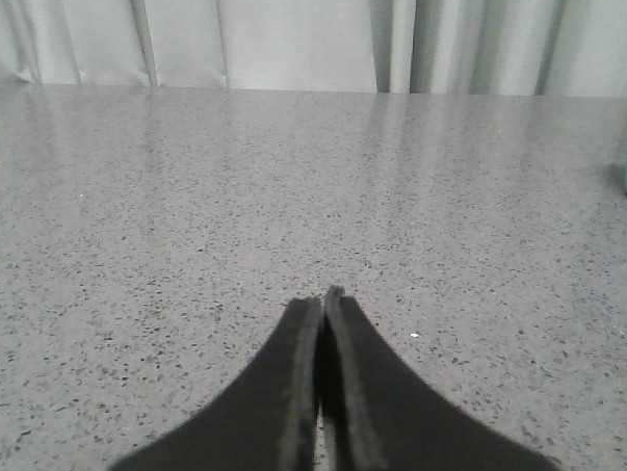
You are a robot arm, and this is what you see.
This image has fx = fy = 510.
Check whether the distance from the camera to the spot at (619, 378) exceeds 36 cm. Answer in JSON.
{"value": false}
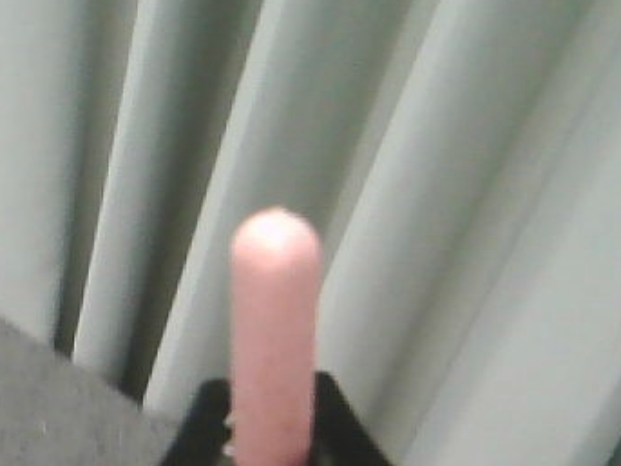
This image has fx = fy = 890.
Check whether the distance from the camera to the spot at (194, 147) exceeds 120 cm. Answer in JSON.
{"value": false}
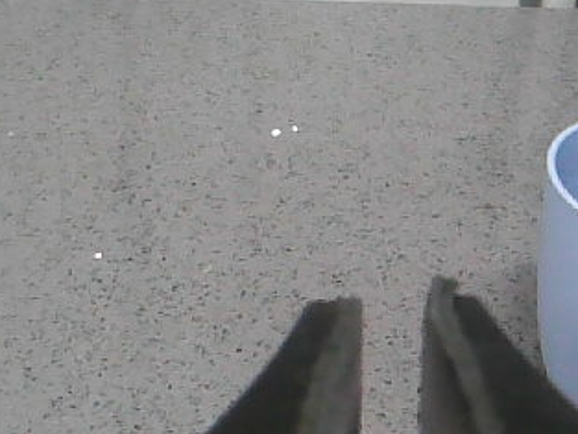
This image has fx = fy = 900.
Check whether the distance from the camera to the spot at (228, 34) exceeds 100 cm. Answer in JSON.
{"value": false}
